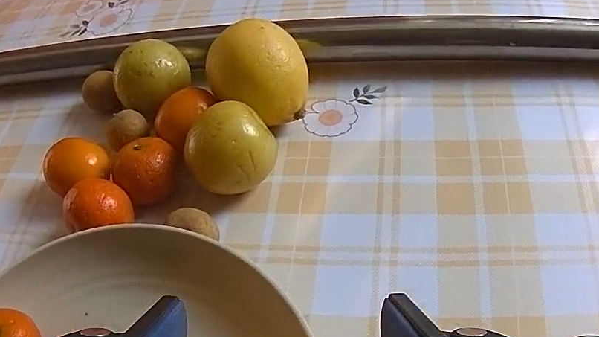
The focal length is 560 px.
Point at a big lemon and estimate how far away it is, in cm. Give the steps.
Pixel: (256, 64)
Endpoints: (212, 43), (307, 93)
Apparent size = √((307 − 212)² + (93 − 43)²) = 107 px
Actual size ≈ 6.0 cm
Depth = focal length × actual size / apparent size = 560 × 6.0 / 107 = 31.4 cm
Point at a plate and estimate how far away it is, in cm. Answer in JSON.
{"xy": [103, 275], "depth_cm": 26.1}
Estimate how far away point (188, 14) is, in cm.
41.5
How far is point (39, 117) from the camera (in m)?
0.369
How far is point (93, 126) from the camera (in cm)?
35.2
